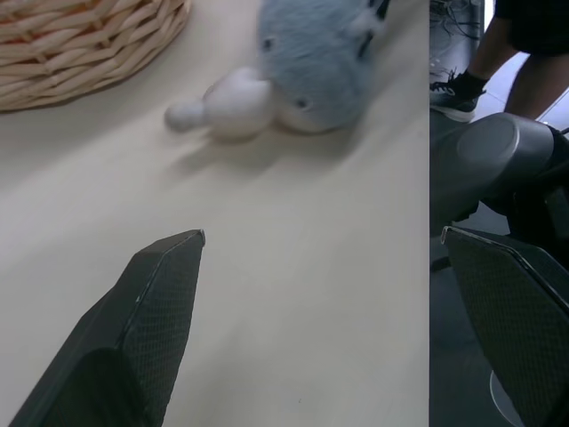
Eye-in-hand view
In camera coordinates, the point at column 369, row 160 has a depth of 197 mm.
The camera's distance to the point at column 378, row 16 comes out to 180 mm.
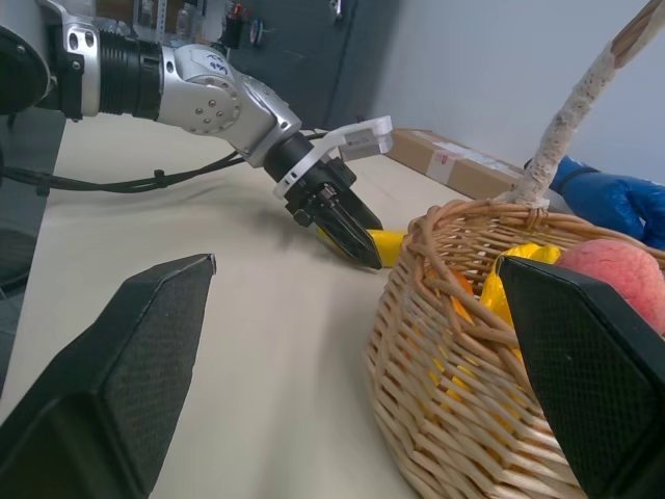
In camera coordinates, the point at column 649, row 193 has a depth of 510 mm.
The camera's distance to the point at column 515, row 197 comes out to 302 mm.
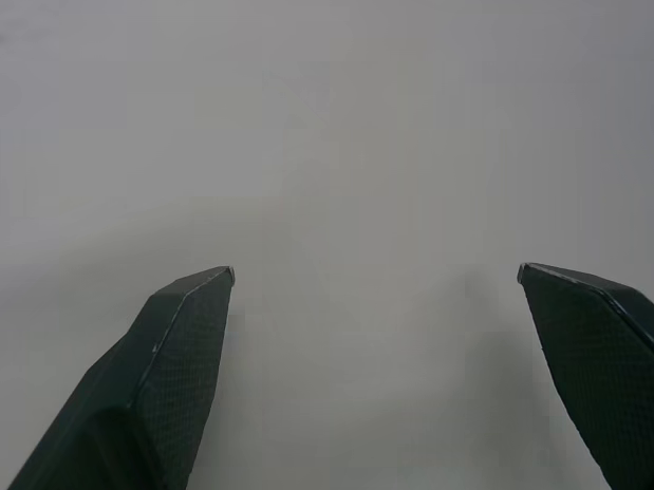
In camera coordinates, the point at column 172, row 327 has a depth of 66 mm.
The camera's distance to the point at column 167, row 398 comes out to 63 mm.
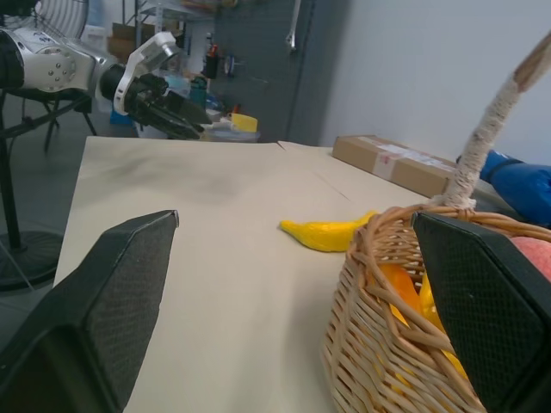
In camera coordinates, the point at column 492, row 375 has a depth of 65 mm.
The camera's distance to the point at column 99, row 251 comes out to 66 mm.
